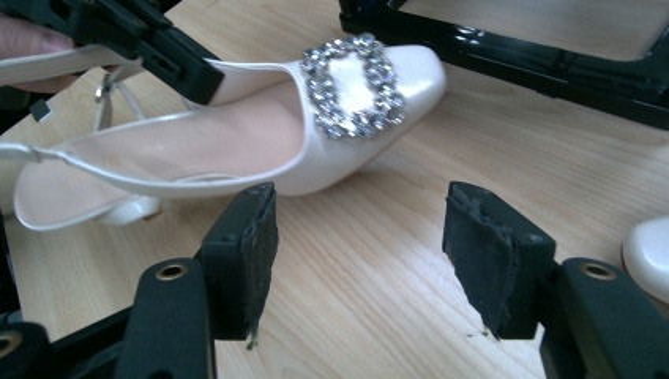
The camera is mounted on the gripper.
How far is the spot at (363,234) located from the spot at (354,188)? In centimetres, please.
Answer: Close to 3.4 cm.
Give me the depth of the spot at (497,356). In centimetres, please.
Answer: It's about 15.4 cm away.
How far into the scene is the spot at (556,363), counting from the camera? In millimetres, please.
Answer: About 63 mm.
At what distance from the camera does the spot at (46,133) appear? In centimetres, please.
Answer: 39.5 cm, roughly.
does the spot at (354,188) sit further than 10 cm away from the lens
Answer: yes
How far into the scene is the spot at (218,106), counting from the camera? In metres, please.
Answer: Depth: 0.201 m.
